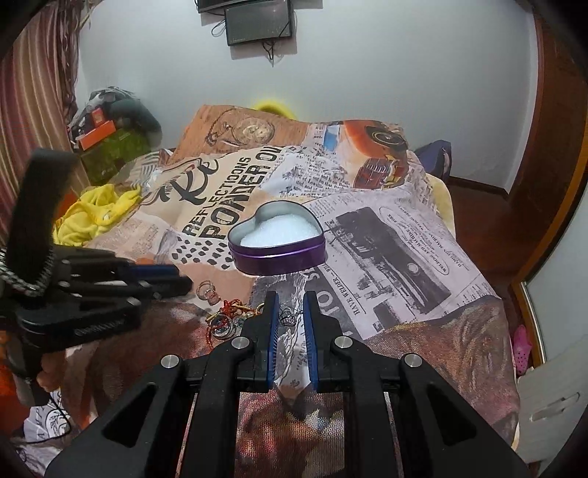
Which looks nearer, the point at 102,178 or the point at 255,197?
the point at 255,197

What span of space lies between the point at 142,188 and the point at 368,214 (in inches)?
29.19

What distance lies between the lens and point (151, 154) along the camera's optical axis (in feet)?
3.233

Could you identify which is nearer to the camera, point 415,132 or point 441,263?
point 441,263

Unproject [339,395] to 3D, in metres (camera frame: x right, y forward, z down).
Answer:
(0.038, 0.133, 0.109)

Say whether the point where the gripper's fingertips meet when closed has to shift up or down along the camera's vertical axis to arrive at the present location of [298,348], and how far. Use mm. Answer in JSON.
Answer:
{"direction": "down", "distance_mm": 49}

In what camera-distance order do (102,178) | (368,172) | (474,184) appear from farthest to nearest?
1. (474,184)
2. (102,178)
3. (368,172)

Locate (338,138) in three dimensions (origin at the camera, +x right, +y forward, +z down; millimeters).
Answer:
(171, 673, -342)

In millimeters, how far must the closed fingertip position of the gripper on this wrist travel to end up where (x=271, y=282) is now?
95

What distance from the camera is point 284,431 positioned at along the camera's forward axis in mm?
114

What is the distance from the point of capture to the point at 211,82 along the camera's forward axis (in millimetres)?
1194

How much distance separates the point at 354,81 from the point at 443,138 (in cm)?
75.1

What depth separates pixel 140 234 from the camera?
0.859 feet

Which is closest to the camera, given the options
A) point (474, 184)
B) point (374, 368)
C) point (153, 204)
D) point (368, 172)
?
point (374, 368)

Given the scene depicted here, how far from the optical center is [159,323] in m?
0.182

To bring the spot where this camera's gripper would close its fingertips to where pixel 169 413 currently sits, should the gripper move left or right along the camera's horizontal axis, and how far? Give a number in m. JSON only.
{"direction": "left", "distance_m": 0.036}

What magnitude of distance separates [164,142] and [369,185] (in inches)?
69.90

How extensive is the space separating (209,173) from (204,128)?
0.361 metres

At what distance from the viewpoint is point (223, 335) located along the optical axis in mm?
182

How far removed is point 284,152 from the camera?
43.8cm

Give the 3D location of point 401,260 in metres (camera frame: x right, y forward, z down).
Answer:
(0.125, 0.226, 0.019)

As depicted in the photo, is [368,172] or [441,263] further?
[368,172]

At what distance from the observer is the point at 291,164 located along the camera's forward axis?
0.404 meters

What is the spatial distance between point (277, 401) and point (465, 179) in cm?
204.6

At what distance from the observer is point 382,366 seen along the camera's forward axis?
66 mm

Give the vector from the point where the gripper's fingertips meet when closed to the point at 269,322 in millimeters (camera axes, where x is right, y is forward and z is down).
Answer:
(-8, -34, -2)

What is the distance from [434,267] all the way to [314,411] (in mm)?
194
